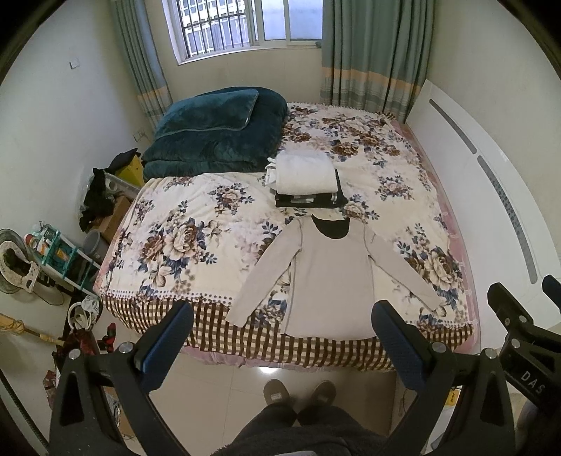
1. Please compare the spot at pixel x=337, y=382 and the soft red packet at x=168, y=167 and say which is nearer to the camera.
Not in this picture
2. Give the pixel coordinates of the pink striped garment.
Not found
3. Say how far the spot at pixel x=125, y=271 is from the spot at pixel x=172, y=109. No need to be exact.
1083 millimeters
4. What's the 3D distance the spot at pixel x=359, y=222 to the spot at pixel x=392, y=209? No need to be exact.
182 millimeters
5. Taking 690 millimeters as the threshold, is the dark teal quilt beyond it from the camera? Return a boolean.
True
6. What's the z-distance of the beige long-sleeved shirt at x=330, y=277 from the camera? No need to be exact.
715 millimeters
